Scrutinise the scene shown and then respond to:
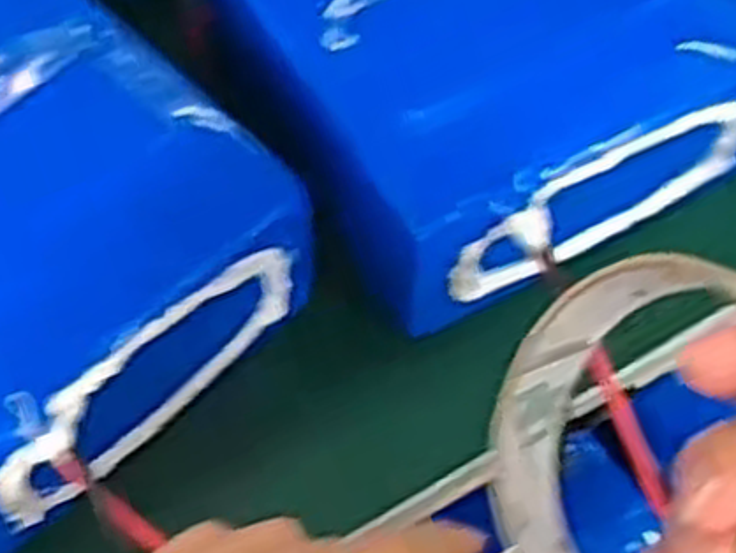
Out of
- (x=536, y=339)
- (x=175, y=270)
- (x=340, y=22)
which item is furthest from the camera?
(x=340, y=22)

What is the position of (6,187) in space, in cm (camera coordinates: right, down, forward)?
(-10.8, -2.7, 38.3)

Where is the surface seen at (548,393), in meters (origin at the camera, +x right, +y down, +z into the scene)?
(0.044, 0.029, 0.326)

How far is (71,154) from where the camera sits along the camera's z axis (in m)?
0.39

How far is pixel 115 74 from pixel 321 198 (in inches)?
3.45

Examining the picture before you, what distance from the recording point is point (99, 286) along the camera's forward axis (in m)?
0.38

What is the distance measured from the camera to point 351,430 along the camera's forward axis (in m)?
0.46

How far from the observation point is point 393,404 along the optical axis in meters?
0.46

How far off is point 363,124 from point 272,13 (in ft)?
0.16

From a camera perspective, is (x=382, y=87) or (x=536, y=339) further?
(x=382, y=87)

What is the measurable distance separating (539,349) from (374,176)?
0.14 m

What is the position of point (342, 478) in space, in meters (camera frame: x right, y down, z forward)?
(-0.009, 0.071, 0.457)

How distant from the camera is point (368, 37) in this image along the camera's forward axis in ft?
1.44

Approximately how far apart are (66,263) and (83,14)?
0.08 m

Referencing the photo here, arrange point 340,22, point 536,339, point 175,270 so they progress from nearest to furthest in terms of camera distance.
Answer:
point 536,339 < point 175,270 < point 340,22

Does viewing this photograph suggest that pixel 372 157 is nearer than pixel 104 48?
No

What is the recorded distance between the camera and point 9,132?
0.39 metres

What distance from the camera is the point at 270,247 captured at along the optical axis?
0.39 metres

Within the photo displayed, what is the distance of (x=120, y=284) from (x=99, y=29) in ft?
0.27

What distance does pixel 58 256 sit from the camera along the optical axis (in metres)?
0.38

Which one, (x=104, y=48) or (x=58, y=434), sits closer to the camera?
(x=58, y=434)

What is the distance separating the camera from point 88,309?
0.38m
